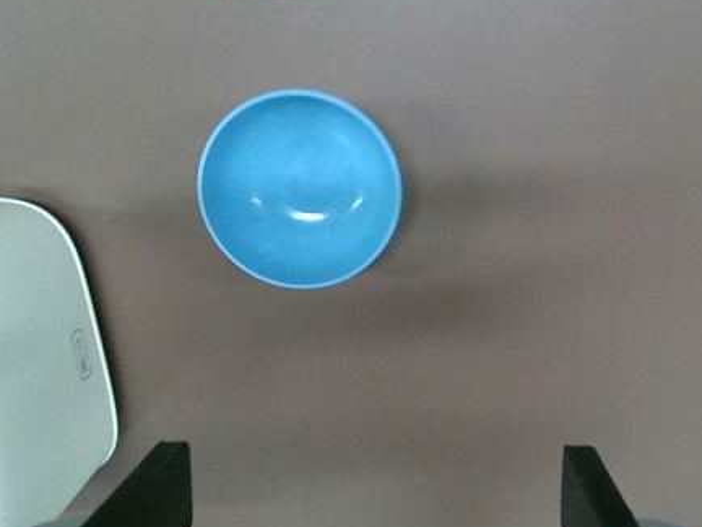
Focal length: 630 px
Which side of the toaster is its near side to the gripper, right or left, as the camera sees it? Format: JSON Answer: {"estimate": "right"}
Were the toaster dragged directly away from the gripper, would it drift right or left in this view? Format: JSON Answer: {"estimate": "left"}
